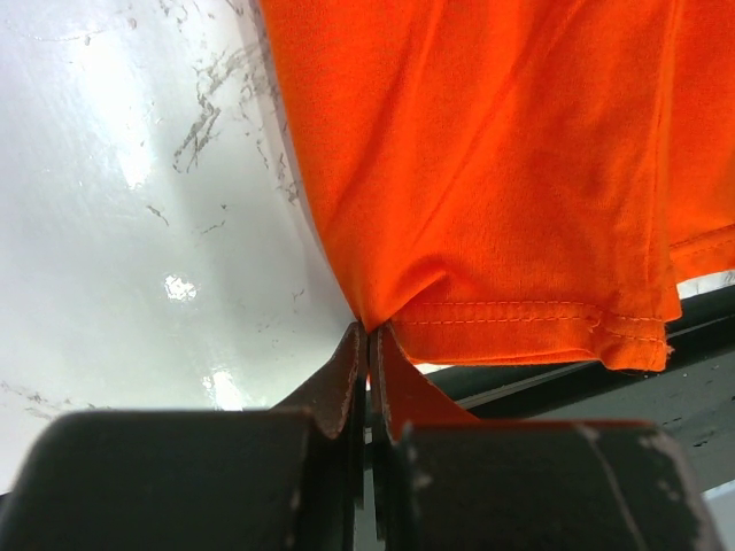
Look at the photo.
In the actual world, the spot at pixel <659, 122> is how far from the spot at pixel <717, 271>, in cm? Say it as you would aloud.
Eight centimetres
What's the range from the camera to the spot at pixel <717, 271>, in cm? Say it as you would aloud.
Seventeen centimetres
What distance is the spot at pixel <659, 122> from the camera at, in cm? Say it as you would aloud.
Thirteen centimetres
Please determine how far apart the spot at pixel <277, 67> and the spot at pixel <46, 352> are. Report lengths in cm. Say it as you would aloud.
Ten centimetres
How far does the camera sit from the spot at pixel <348, 176>, in cm? Say it as you would aloud.
Twelve centimetres
Check whether the spot at pixel <628, 109> lies at a greater depth than the spot at pixel <277, 67>.
Yes
Distance, the spot at pixel <628, 109> to the spot at pixel <675, 357>, in cm? Say it as you would aloud.
Fourteen centimetres
